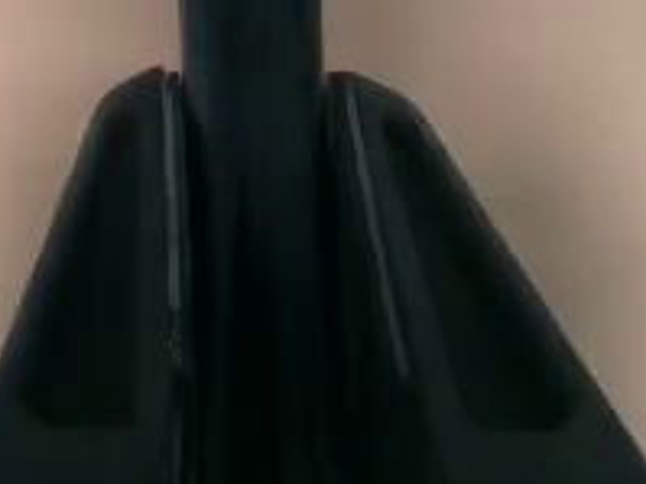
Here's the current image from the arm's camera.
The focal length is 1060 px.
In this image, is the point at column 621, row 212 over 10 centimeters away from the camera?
yes
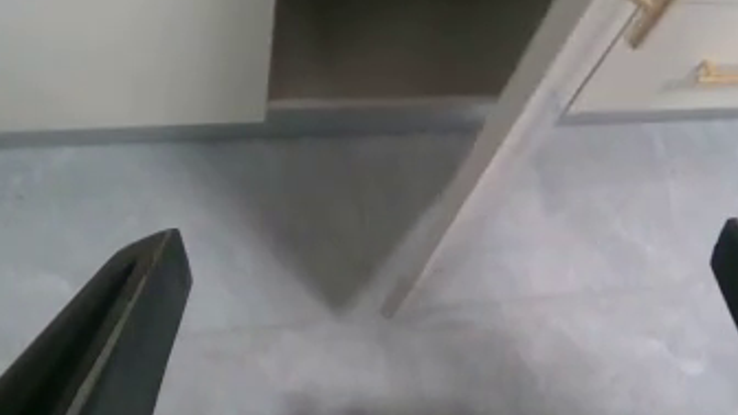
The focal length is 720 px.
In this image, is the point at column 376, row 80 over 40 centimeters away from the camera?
yes
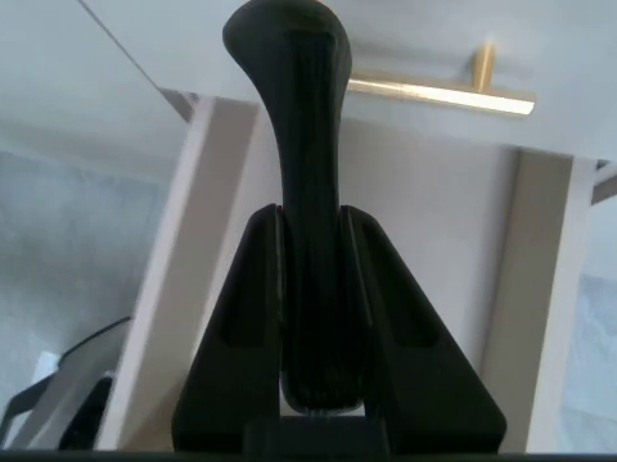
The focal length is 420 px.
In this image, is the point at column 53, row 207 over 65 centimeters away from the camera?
yes
